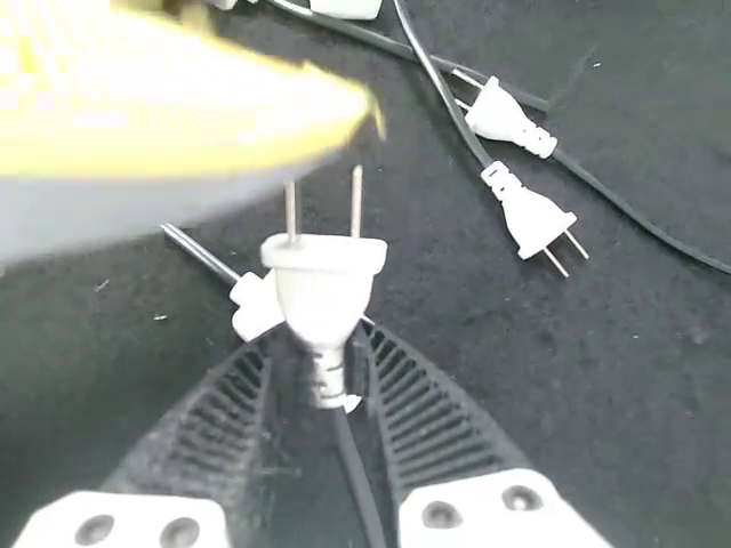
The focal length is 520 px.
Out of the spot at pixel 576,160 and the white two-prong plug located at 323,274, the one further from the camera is the spot at pixel 576,160.
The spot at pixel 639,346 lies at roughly 20.2 cm from the camera.
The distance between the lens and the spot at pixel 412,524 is 6.9 cm.
